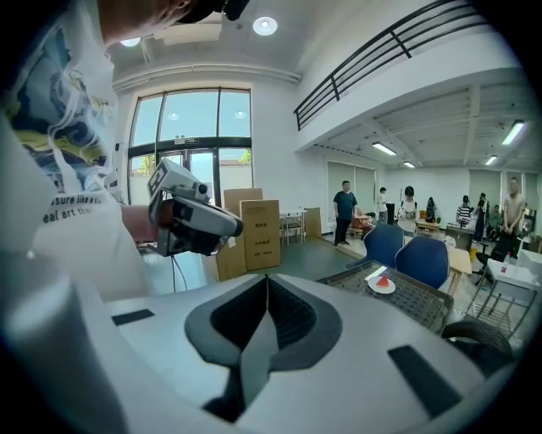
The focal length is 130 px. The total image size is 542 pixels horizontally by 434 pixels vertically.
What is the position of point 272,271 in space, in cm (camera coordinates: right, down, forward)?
(3.4, 89.2, 182.1)

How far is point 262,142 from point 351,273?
3.419 meters

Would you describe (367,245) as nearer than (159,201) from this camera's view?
No

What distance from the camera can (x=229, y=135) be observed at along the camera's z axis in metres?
3.052

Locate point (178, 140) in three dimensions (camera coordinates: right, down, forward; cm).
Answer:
(-236.4, -186.1, 262.1)

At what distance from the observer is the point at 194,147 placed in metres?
2.804

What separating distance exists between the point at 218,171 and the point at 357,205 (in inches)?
203.58

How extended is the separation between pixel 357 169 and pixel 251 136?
418.2 cm

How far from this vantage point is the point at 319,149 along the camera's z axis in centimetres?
366.6

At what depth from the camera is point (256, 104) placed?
2954 mm

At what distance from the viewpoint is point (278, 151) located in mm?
3299

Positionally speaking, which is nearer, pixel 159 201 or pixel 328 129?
pixel 159 201

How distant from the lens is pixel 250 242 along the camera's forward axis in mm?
1817

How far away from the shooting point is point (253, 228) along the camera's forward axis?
180.9 cm

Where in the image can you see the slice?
[383, 281]

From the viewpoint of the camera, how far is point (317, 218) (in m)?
3.774

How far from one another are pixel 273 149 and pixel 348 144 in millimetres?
2306

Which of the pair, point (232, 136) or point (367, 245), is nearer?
point (367, 245)
